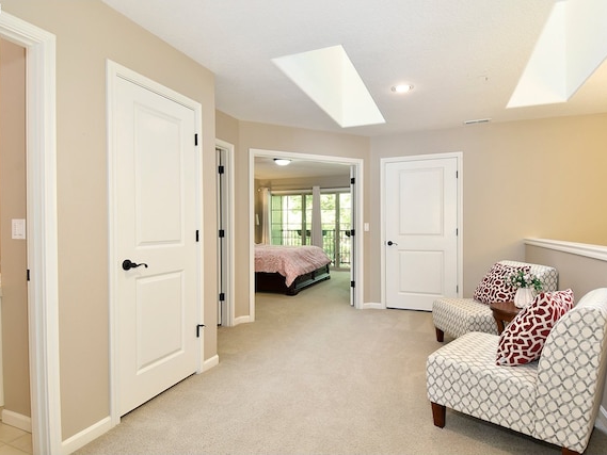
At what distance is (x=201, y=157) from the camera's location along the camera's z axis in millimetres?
2721

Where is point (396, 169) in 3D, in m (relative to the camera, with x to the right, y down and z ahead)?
(1.26, -0.78, 4.92)

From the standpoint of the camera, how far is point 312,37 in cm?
236

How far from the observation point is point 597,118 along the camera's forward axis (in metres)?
4.08

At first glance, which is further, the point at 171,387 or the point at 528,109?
the point at 528,109

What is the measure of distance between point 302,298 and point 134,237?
3653 millimetres

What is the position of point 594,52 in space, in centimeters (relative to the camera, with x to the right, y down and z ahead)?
(221, -133, 279)

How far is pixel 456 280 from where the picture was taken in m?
4.66

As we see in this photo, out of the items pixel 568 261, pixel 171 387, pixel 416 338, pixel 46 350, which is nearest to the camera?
pixel 46 350

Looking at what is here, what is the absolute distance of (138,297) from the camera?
88.1 inches

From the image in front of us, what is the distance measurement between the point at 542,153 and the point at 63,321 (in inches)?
192

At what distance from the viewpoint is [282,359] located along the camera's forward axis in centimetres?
311

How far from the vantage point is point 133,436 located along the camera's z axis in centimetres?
197

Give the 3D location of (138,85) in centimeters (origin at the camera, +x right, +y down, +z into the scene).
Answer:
(-102, -88, 221)

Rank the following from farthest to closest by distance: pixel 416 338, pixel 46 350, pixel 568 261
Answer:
pixel 416 338 → pixel 568 261 → pixel 46 350

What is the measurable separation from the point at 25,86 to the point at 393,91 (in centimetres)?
278

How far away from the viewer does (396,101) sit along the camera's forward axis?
3637 millimetres

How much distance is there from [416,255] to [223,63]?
3.41 metres

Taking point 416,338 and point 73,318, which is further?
point 416,338

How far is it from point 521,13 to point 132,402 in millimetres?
3279

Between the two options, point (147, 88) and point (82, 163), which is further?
point (147, 88)

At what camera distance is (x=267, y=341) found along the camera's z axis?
3582 mm

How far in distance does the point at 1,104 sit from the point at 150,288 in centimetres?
134
